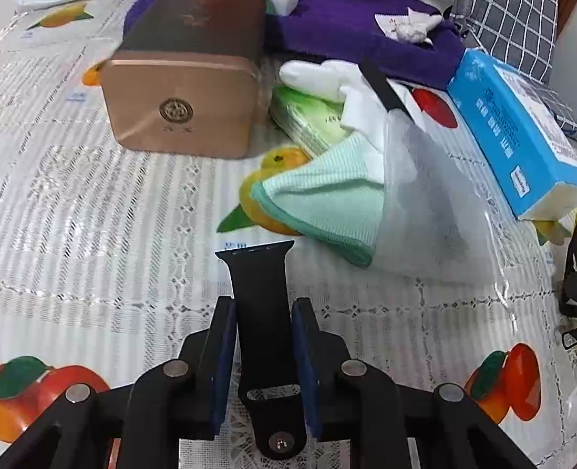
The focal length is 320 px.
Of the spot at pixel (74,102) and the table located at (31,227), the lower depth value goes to the table located at (31,227).
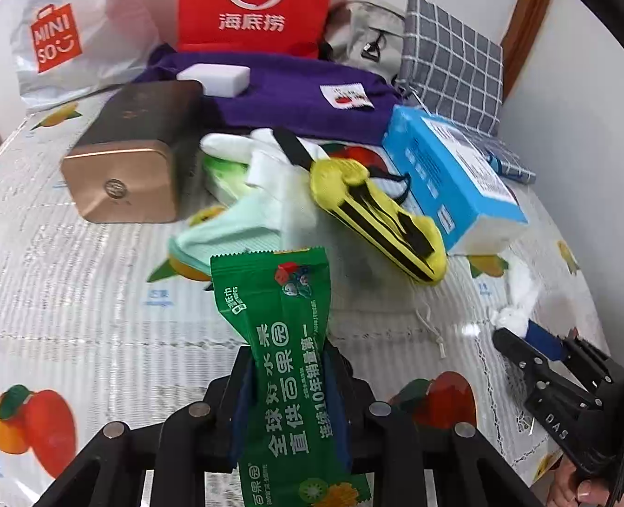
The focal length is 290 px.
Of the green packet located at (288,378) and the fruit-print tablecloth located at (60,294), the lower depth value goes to the green packet.
